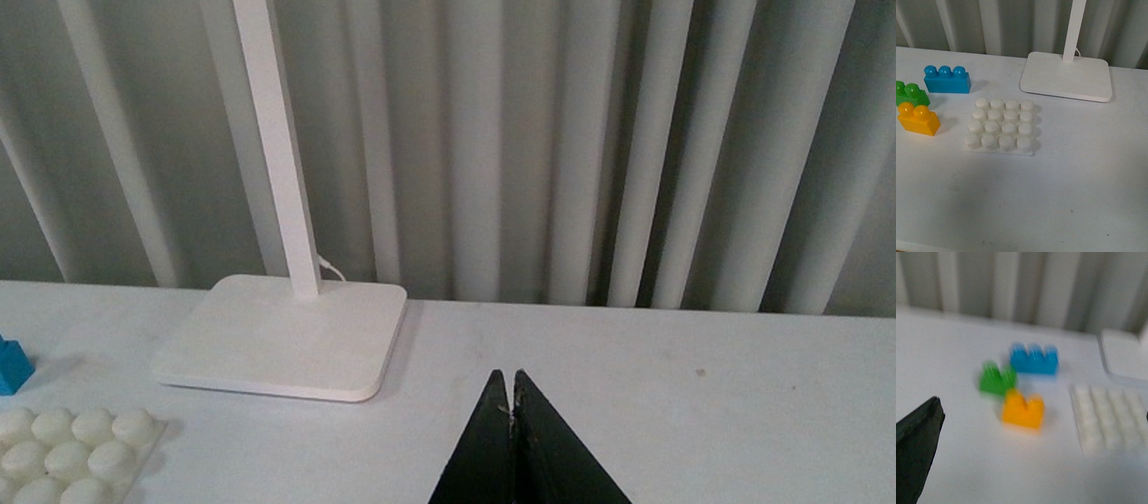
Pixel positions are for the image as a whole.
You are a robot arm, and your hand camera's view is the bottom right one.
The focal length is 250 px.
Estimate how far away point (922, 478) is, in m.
0.085
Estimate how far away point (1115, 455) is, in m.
0.388
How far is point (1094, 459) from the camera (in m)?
0.378
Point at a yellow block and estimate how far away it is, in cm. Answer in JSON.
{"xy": [1022, 409], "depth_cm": 38.0}
